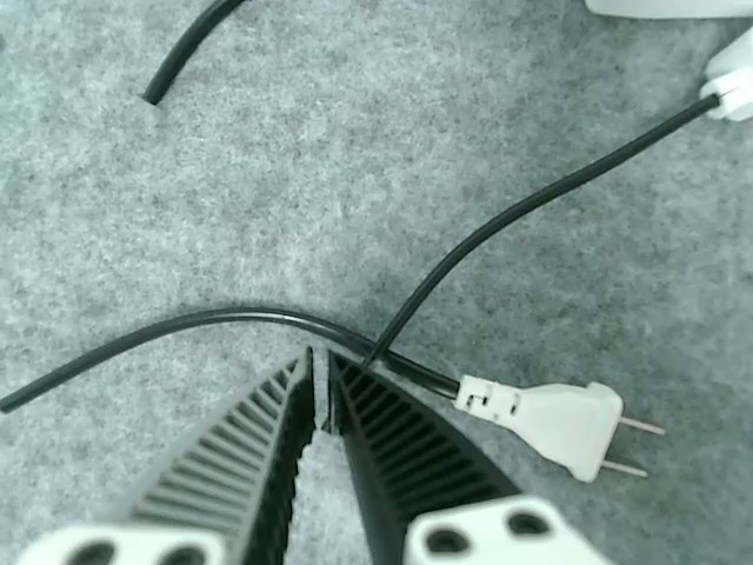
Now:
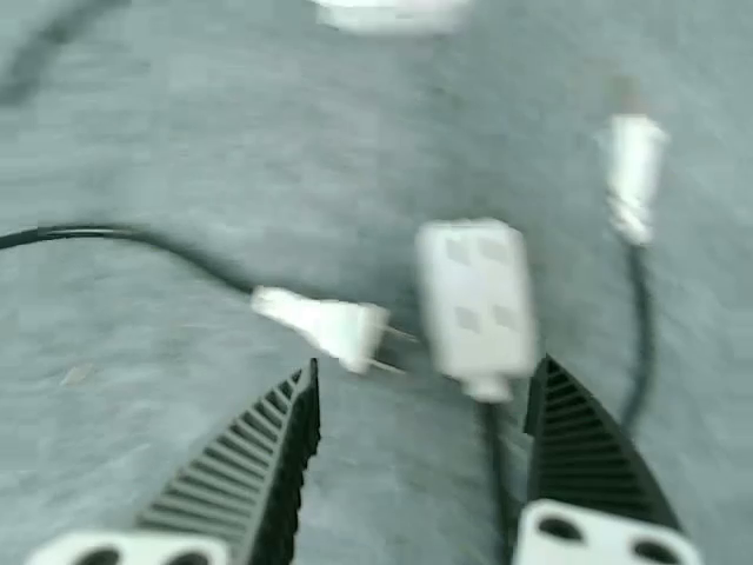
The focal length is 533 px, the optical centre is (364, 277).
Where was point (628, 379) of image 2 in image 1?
out of view
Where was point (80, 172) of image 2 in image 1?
[203, 241]
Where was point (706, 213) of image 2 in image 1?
out of view
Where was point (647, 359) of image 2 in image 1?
out of view
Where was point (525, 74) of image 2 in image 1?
out of view
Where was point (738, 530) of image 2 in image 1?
out of view
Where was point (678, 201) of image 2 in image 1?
out of view
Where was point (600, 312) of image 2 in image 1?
out of view
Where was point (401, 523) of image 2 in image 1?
out of view
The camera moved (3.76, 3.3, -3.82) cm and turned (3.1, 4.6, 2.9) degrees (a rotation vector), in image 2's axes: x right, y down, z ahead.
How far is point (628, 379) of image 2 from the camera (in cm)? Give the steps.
Match in image 1: out of view, so can't triangulate
Estimated depth ≈ 17.4 cm
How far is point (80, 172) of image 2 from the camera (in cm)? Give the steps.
Match in image 1: (203, 241)
Lens distortion: small
With the camera's turn undone = (203, 241) rotated by (-3.1, -4.6, -2.9) degrees = (154, 279)
Parallax in y = 279 − 172 = 107 px
Pixels from centre = 279 − 277 = 2 px
Depth = (focal length × move down − pixels from centre × move ahead) ÷ parallax = (533 × 3.3 − 2 × (-3.82)) ÷ 107 = (1758.9 − (-7.64)) ÷ 107 = 1766.54 ÷ 107 = 16.5 cm
